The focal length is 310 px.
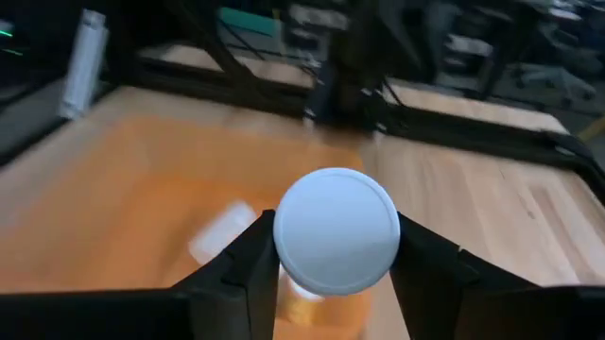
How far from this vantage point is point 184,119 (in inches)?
17.32

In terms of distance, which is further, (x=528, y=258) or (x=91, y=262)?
(x=528, y=258)

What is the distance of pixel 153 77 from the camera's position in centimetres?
49.1

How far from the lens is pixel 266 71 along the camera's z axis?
0.579 metres

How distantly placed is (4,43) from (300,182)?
2.211 feet

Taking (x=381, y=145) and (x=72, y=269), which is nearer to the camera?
(x=72, y=269)

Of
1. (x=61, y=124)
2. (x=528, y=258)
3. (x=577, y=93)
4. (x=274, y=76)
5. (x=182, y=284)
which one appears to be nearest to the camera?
(x=182, y=284)

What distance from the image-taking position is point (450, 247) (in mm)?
75

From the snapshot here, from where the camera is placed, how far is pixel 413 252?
79 mm

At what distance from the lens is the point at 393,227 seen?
87mm

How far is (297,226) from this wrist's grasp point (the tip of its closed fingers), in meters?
0.028

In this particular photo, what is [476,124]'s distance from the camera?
0.507 meters

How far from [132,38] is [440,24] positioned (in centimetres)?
45.0

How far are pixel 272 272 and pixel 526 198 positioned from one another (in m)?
0.437

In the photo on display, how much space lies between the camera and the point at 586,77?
8.442 ft

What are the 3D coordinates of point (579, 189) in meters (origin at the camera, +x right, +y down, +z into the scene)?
(0.390, 0.025, 0.431)

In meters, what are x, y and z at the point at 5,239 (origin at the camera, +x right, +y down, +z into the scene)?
(-0.203, 0.046, 0.205)

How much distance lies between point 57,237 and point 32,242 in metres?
0.026

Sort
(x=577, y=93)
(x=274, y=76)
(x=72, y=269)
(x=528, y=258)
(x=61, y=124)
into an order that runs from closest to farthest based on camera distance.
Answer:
1. (x=72, y=269)
2. (x=528, y=258)
3. (x=61, y=124)
4. (x=274, y=76)
5. (x=577, y=93)

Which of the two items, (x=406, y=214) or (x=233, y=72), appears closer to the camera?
(x=406, y=214)

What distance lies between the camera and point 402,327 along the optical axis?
0.839ft

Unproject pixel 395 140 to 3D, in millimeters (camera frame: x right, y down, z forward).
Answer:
(137, -48, 469)

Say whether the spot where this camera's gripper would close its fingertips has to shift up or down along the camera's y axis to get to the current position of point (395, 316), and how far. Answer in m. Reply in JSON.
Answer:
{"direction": "down", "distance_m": 0.107}

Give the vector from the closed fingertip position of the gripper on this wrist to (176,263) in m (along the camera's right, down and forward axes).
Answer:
(-0.127, 0.064, 0.164)

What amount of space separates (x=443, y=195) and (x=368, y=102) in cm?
17.3

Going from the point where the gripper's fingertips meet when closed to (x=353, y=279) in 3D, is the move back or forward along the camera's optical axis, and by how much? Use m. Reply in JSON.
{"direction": "back", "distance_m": 0.027}

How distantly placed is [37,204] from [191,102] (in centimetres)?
28.3
